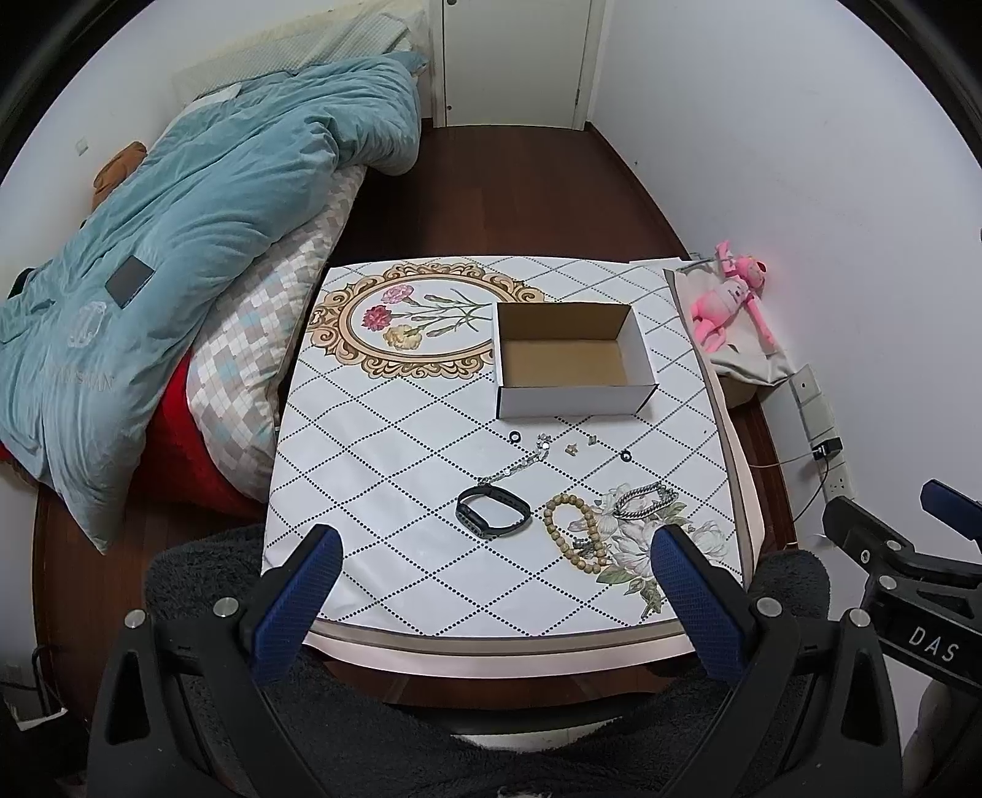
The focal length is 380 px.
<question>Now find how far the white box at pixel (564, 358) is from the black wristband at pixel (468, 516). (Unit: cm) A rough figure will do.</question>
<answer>24 cm</answer>
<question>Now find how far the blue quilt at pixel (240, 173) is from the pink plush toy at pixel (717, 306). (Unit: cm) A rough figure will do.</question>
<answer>110 cm</answer>
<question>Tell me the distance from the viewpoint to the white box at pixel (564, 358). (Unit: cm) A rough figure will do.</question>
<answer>48 cm</answer>
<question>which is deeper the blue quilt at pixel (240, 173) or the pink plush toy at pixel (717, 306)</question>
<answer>The pink plush toy</answer>
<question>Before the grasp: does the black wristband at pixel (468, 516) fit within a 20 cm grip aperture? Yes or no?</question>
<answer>Yes</answer>
